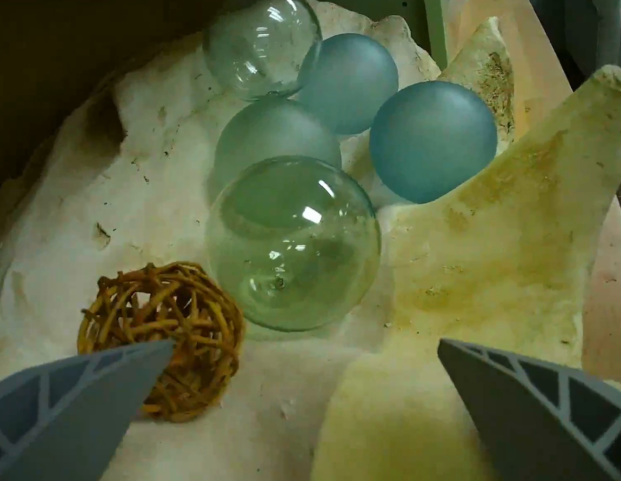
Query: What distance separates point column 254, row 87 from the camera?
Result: 330mm
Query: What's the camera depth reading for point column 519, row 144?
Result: 207mm
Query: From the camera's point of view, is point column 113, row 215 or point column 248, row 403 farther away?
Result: Point column 113, row 215
